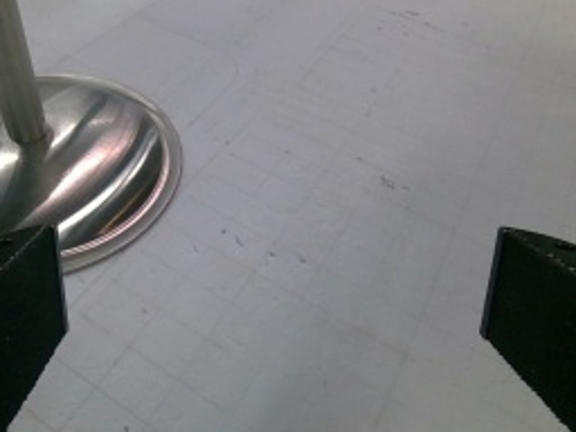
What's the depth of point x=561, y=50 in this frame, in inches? 16 in
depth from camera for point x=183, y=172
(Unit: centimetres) 25 cm
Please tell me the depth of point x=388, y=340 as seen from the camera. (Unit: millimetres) 209 mm
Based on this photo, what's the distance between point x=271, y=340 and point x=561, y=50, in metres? 0.34 m
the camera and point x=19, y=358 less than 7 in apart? yep
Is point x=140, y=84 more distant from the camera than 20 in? nope
